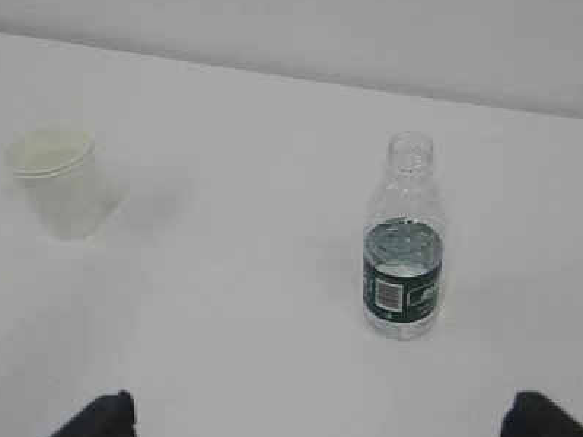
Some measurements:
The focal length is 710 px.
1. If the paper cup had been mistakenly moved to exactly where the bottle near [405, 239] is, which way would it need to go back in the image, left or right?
left
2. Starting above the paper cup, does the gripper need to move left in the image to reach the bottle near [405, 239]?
no
